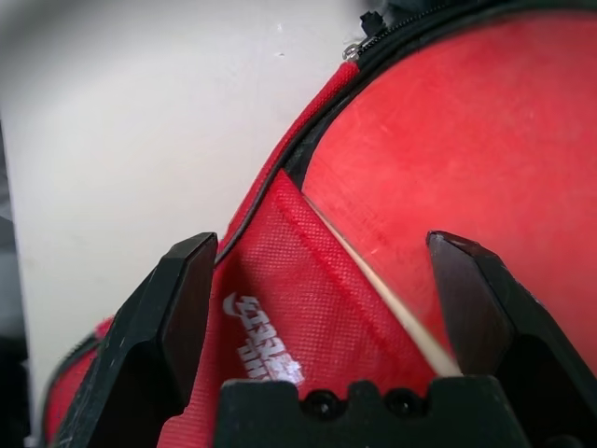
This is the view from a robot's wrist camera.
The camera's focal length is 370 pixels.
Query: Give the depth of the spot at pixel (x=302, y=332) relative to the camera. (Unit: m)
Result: 0.127 m or so.
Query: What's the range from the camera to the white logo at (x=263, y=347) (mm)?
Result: Depth: 130 mm.
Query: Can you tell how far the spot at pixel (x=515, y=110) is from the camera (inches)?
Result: Roughly 5.6 in from the viewpoint.
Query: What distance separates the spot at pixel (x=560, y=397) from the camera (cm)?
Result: The depth is 6.9 cm.
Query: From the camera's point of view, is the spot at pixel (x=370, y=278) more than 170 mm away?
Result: no
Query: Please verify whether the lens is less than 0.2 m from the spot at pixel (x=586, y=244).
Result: yes
